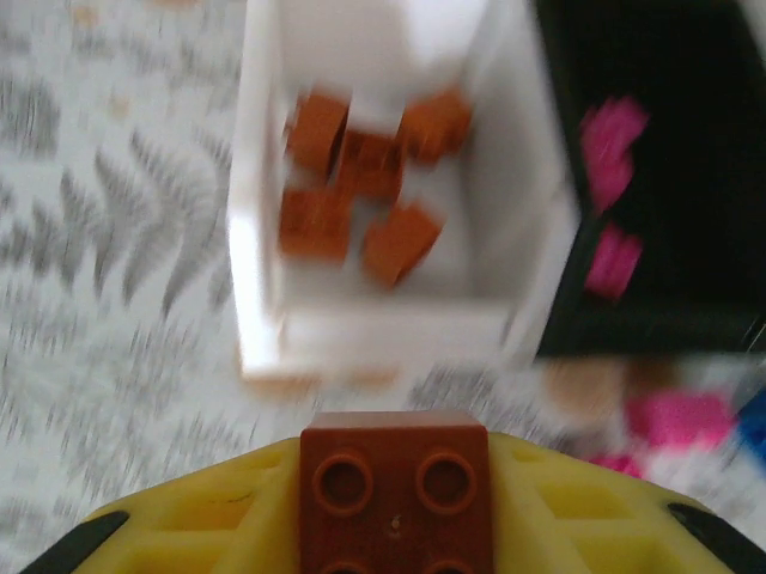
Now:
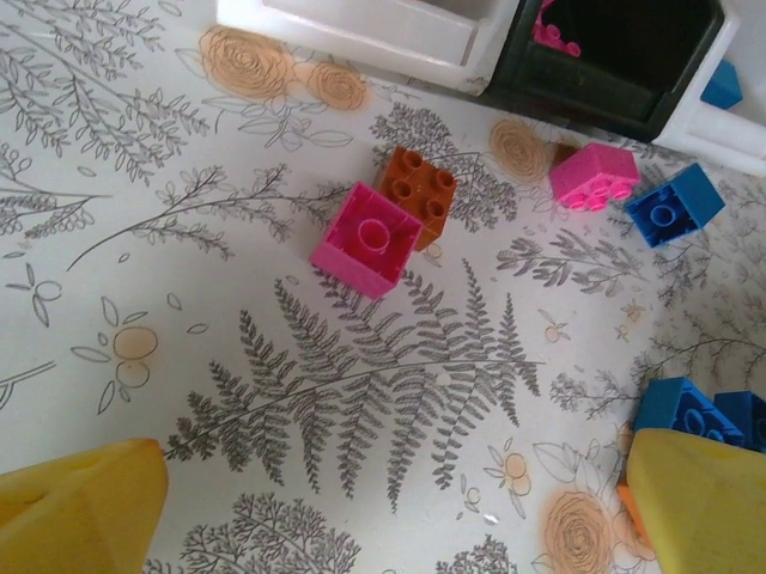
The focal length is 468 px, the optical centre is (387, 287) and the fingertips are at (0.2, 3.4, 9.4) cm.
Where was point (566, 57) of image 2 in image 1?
[629, 312]
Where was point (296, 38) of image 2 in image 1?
[317, 369]
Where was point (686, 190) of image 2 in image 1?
out of view
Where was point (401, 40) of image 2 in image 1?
[427, 344]
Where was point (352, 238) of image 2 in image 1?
out of view
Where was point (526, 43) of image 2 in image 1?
[575, 314]
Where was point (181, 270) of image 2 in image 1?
out of view
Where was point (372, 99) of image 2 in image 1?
[405, 377]
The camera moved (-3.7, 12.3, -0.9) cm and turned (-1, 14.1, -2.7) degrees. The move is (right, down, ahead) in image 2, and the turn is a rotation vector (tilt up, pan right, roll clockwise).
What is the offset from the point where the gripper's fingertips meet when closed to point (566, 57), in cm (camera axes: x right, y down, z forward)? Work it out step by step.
Same point in image 1: (629, 312)
Lens distortion: small
Corrected for the turn = (629, 312) rotated by (1, -14.1, 2.7) degrees = (496, 310)
Shift in y = 310 − 57 = 253 px
Pixels from centre = 310 − 287 = 23 px
Depth = (focal length × move down − pixels from centre × move ahead) ÷ shift = (468 × 12.3 − 23 × (-0.9)) ÷ 253 = (5756.4 − (-20.7)) ÷ 253 = 5777.1 ÷ 253 = 22.8 cm
Right of the camera ≈ 8.9 cm
Down from the camera ≈ -11.3 cm
Offset = (right, down, depth) − fingertips = (8.9, -11.3, 22.8) − (0.2, 3.4, 9.4) = (8.7, -14.7, 13.4) cm
Between the fingers? no
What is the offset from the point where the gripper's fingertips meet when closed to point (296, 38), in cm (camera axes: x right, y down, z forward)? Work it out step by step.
Same point in image 1: (317, 369)
Lens distortion: small
Corrected for the turn = (317, 369) rotated by (1, -14.1, 2.7) degrees = (189, 360)
Shift in y = 360 − 38 = 322 px
Pixels from centre = 360 − 287 = 73 px
Depth = (focal length × move down − pixels from centre × move ahead) ÷ shift = (468 × 12.3 − 73 × (-0.9)) ÷ 322 = (5756.4 − (-65.7)) ÷ 322 = 5822.1 ÷ 322 = 18.1 cm
Right of the camera = (x − centre x) × depth ÷ focal length = (296 − 387) × 18.1 ÷ 468 = -3.5 cm
Down from the camera = (y − centre y) × depth ÷ focal length = (38 − 287) × 18.1 ÷ 468 = -9.6 cm
Offset = (right, down, depth) − fingertips = (-3.5, -9.6, 18.1) − (0.2, 3.4, 9.4) = (-3.7, -13.0, 8.7) cm
Between the fingers? no
